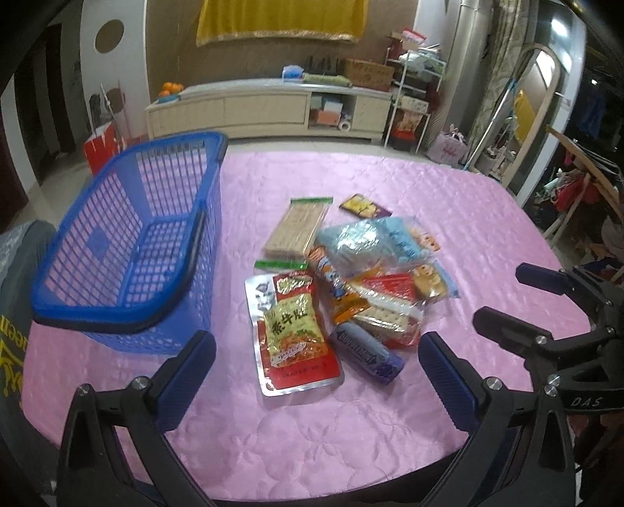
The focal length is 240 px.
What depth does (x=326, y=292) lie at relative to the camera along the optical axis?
0.734ft

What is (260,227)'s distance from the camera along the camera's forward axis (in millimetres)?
303

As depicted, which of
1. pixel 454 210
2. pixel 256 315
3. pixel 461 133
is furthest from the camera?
pixel 461 133

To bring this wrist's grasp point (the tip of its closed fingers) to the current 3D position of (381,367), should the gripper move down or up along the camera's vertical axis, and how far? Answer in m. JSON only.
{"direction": "down", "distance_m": 0.056}

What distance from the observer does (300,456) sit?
0.145 meters

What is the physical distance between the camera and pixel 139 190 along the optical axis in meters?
0.256

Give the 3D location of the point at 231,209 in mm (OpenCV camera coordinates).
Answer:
(-121, -75, 322)

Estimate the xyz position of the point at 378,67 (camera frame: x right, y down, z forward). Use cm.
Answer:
(40.2, -125.9, 113.1)

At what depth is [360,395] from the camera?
0.186m

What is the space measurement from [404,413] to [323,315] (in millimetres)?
123

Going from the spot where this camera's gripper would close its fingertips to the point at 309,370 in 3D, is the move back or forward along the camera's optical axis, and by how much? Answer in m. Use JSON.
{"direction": "forward", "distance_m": 0.054}

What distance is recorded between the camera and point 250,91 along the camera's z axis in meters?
1.100

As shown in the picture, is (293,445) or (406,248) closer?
(293,445)

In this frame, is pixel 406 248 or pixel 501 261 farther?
pixel 501 261

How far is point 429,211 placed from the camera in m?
0.380

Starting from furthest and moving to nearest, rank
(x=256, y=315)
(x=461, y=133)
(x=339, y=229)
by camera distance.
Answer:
1. (x=461, y=133)
2. (x=339, y=229)
3. (x=256, y=315)

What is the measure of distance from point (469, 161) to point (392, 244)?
1.639 metres

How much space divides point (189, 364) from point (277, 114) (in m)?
1.531

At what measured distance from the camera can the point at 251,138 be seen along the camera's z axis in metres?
1.388

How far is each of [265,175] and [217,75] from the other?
1.534 m

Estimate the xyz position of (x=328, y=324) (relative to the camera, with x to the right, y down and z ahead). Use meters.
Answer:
(0.012, 0.059, 0.218)

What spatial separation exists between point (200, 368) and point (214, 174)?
0.151 metres

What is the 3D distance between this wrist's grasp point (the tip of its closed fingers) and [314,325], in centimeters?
8.2

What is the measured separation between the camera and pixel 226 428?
0.500 feet

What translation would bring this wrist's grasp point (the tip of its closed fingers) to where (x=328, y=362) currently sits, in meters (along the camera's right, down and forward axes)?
(0.011, 0.052, 0.061)

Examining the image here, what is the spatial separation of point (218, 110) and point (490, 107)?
1922 mm

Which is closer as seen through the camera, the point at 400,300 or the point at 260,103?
the point at 400,300
